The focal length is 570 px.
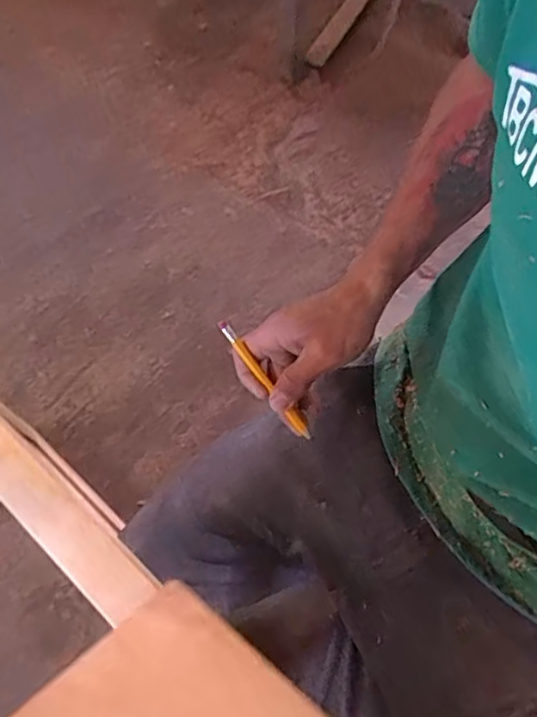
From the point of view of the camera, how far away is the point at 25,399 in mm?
868

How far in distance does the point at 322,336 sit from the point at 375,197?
63.3 cm

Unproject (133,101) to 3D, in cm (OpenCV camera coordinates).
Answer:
(-26.3, -50.0, 112.7)

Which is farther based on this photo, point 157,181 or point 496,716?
point 157,181

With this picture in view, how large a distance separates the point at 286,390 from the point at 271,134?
0.76 metres

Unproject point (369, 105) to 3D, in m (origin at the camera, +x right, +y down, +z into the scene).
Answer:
(0.192, -0.480, 1.101)

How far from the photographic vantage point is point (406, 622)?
500 millimetres

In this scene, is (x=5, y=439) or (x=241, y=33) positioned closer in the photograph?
(x=5, y=439)

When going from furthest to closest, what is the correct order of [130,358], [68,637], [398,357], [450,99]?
[130,358] → [68,637] → [398,357] → [450,99]

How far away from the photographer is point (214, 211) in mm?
1013

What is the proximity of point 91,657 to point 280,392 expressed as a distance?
0.767 feet

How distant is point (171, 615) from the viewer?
1.414 feet

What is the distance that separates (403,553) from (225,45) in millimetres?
1091

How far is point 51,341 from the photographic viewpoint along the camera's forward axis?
3.001 feet

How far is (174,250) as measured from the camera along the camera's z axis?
0.97 metres

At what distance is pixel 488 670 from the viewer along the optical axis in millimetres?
471

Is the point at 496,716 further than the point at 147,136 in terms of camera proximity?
No

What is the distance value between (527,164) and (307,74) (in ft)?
2.98

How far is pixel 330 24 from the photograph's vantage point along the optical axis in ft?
3.65

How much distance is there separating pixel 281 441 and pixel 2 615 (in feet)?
1.58

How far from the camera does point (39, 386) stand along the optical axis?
2.887 feet

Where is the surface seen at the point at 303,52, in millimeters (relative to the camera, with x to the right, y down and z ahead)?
(66, -584, 1112)

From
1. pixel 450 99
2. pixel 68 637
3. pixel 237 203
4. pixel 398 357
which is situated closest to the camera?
pixel 450 99
